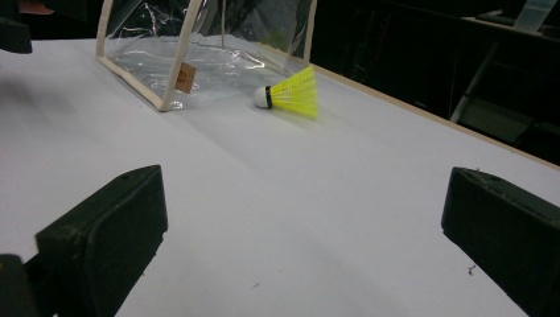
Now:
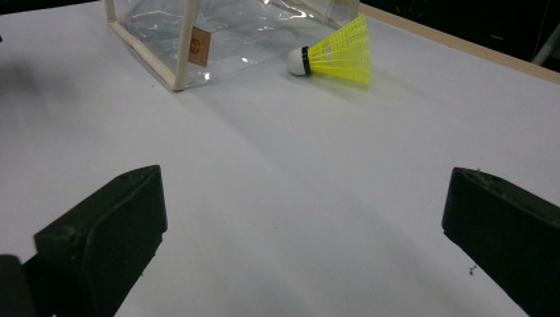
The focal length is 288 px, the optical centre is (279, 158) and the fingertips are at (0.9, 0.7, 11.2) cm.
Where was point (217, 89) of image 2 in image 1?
[196, 112]
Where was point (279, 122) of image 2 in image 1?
[248, 137]
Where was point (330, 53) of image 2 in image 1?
[287, 91]
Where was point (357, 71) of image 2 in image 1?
[307, 106]
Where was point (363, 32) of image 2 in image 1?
[312, 77]
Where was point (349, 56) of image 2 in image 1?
[301, 94]
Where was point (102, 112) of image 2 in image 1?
[96, 122]
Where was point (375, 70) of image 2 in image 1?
[321, 108]
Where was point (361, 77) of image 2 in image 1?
[310, 110]
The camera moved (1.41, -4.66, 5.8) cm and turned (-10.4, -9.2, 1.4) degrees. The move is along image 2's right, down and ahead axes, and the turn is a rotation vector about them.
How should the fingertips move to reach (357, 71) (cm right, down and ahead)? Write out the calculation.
Same point in image 1: (307, 106)
Lens distortion: small
Corrected for the turn = (307, 106) rotated by (10.4, 9.2, -1.4) degrees = (356, 46)
Parallax in y = 46 − 71 = -25 px
Pixels from centre = 46 − 158 = -112 px
Depth = (focal length × move down − pixels from centre × move ahead) ÷ parallax = (288 × (-4.66) − (-112) × 5.8) ÷ (-25) = (-1342.08 − (-649.6)) ÷ (-25) = -692.48 ÷ (-25) = 27.7 cm
Right of the camera = (x − centre x) × depth ÷ focal length = (357 − 279) × 27.7 ÷ 288 = 7.5 cm
Down from the camera = (y − centre y) × depth ÷ focal length = (71 − 158) × 27.7 ÷ 288 = -8.4 cm
Offset = (right, down, depth) − fingertips = (7.5, -8.4, 27.7) − (0.9, 0.7, 11.2) = (6.6, -9.1, 16.5) cm
Between the fingers? no
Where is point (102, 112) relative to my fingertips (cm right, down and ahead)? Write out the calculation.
Same point in image 1: (96, 122)
Lens distortion: small
Corrected for the turn = (96, 122) rotated by (10.4, 9.2, -1.4) degrees = (149, 76)
Parallax in x = 149 − 102 = 47 px
Pixels from centre = 149 − 279 = -130 px
Depth = (focal length × move right − pixels from centre × move ahead) ÷ parallax = (288 × 1.41 − (-130) × 5.8) ÷ 47 = (406.08 − (-754)) ÷ 47 = 1160.08 ÷ 47 = 24.7 cm
Right of the camera = (x − centre x) × depth ÷ focal length = (102 − 279) × 24.7 ÷ 288 = -15.2 cm
Down from the camera = (y − centre y) × depth ÷ focal length = (112 − 158) × 24.7 ÷ 288 = -3.9 cm
Offset = (right, down, depth) − fingertips = (-15.2, -3.9, 24.7) − (0.9, 0.7, 11.2) = (-16.1, -4.6, 13.5) cm
Between the fingers? no
